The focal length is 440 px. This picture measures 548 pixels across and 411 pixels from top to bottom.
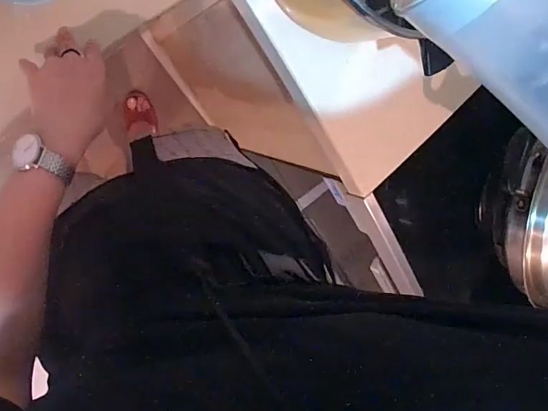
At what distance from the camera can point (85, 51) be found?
412mm

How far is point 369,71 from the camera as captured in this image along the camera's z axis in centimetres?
60.1

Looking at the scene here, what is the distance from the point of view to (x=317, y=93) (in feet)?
1.902

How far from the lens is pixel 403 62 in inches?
24.40

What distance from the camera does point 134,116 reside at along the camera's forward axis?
1212mm

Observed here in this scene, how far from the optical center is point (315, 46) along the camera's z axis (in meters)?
0.557

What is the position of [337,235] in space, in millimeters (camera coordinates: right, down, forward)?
(222, 107, 1537)

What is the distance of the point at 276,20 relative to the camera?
528 millimetres

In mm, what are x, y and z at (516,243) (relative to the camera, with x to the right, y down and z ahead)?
(382, 66, 615)

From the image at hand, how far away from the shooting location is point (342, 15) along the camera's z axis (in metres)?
0.558

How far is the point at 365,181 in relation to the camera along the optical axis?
2.096ft

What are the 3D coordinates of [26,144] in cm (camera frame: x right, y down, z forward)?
(-19.2, -4.4, 29.9)
